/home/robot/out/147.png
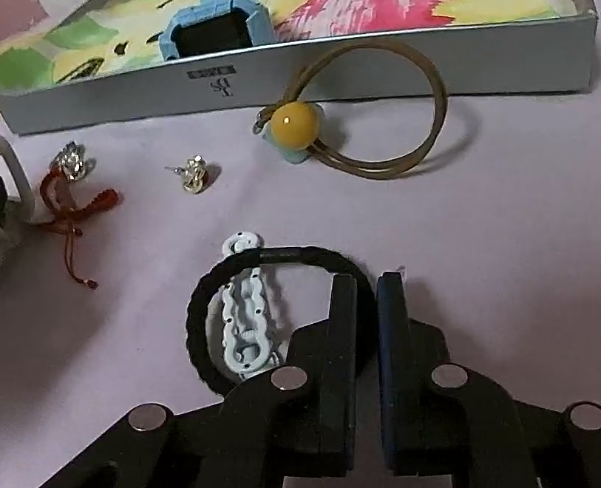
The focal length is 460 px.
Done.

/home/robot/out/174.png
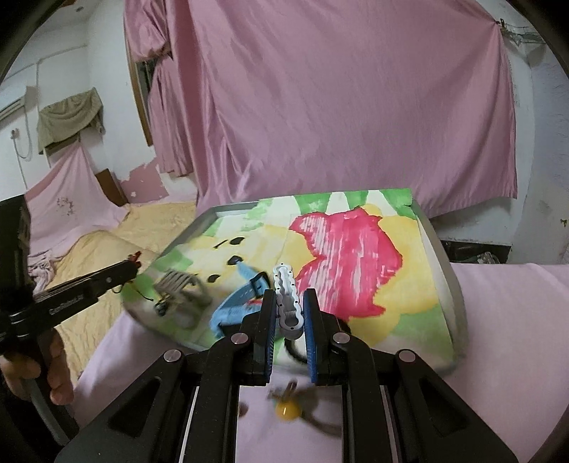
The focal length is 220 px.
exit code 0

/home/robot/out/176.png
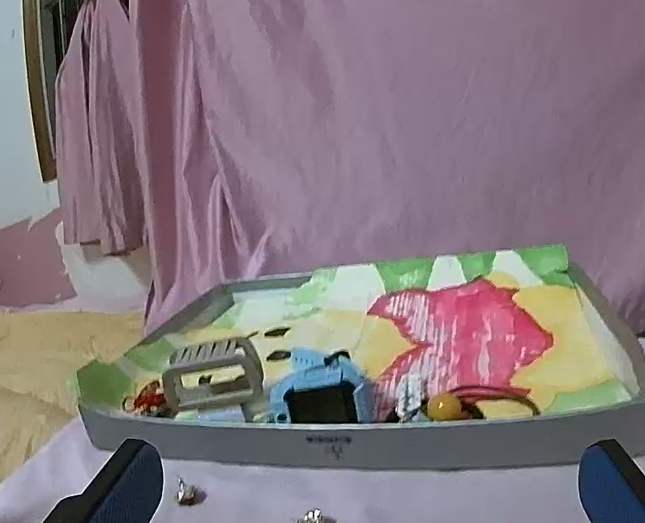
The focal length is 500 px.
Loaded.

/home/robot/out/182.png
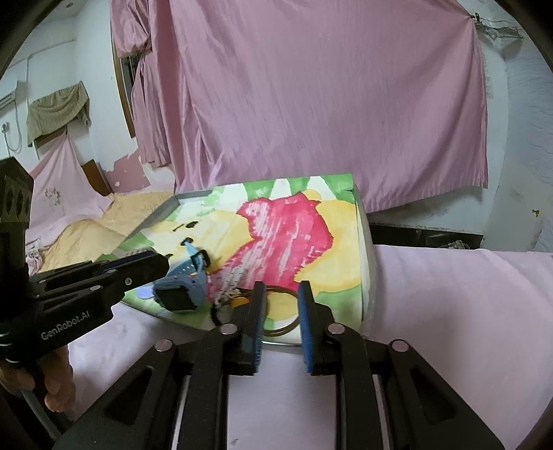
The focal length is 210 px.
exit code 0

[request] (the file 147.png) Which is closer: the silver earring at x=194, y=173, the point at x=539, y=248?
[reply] point at x=539, y=248
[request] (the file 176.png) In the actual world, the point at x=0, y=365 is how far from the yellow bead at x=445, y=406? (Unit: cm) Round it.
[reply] 163
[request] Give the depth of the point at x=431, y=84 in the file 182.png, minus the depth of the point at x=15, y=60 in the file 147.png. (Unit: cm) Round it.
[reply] 29
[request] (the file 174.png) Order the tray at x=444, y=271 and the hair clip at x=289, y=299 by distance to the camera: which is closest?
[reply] hair clip
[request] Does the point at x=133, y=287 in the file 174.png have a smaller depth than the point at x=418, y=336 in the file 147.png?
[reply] no
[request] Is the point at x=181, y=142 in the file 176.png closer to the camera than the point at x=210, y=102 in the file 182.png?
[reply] no
